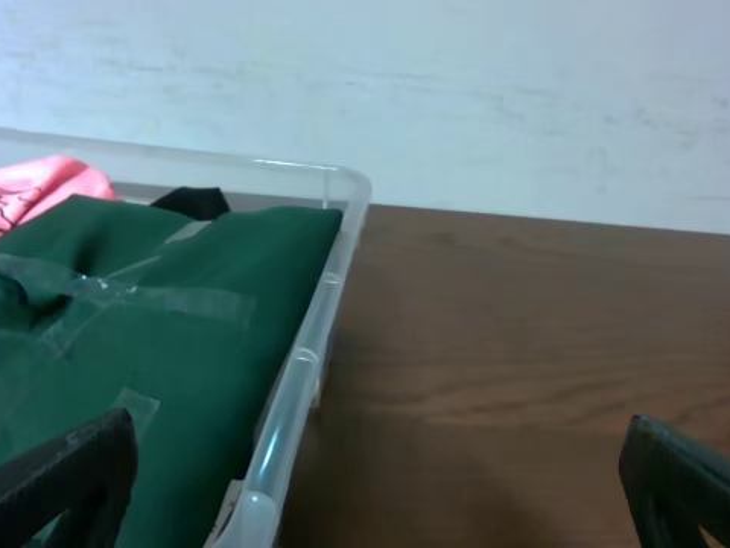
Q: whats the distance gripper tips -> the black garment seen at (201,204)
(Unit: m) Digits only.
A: 0.273
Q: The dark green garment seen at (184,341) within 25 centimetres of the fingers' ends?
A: yes
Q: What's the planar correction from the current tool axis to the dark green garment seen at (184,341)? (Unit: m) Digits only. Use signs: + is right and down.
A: [-0.067, 0.022]
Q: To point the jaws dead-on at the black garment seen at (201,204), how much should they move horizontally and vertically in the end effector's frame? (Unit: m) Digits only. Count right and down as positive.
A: [-0.119, 0.024]
